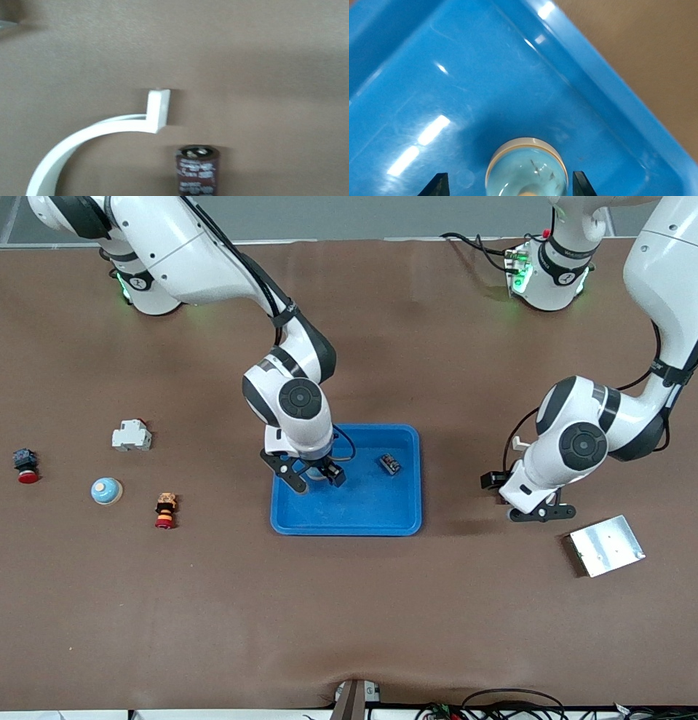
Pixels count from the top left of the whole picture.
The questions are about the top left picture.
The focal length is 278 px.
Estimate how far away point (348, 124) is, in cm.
19.0
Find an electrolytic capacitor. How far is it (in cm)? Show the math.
Location: (197, 194)
Endpoints: (178, 195), (217, 195)
Size in the image = 217 − 178 = 39 px
Actual size ≈ 2.4 cm
Depth = focal length × actual size ÷ size in the image = 278 × 2.4 ÷ 39 = 17.1 cm
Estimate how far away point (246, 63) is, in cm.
18.0
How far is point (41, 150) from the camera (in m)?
0.200
